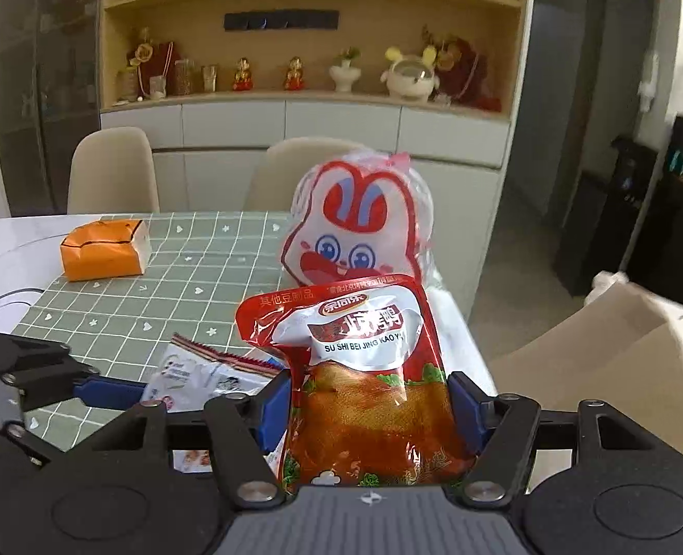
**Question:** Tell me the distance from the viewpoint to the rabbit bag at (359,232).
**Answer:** 49 cm

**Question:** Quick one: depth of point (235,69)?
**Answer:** 143 cm

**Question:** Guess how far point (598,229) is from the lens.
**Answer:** 178 cm

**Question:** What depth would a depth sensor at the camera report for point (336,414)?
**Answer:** 12 cm

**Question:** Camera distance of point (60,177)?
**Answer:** 145 cm

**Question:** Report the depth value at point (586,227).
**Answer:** 186 cm

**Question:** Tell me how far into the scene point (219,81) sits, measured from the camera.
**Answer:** 145 cm

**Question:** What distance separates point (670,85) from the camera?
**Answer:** 128 cm

